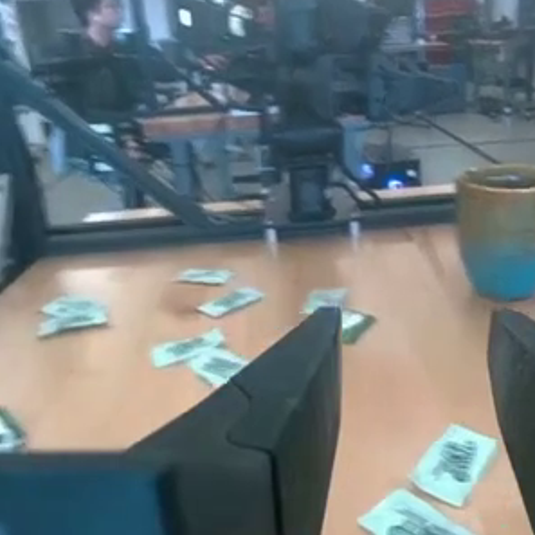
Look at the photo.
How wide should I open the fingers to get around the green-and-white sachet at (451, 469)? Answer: 3.4 cm
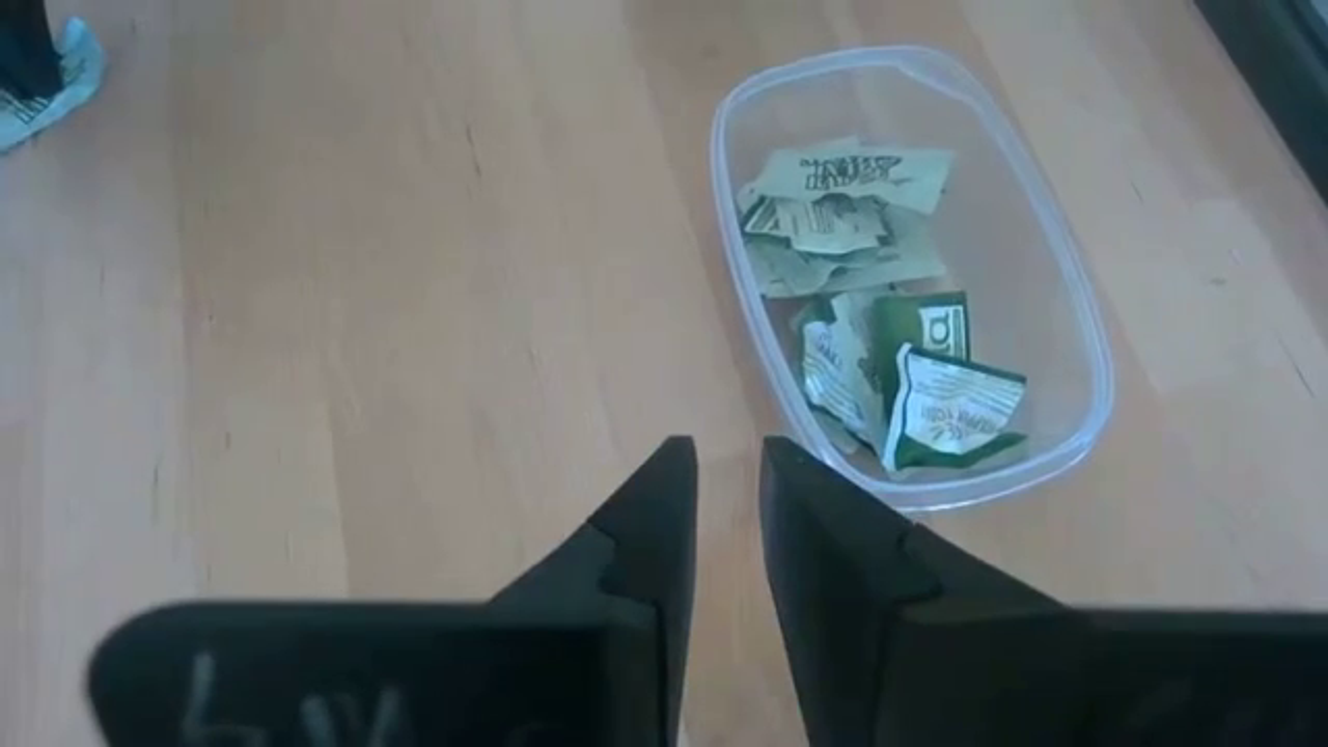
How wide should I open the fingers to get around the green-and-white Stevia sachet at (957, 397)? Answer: 3.8 cm
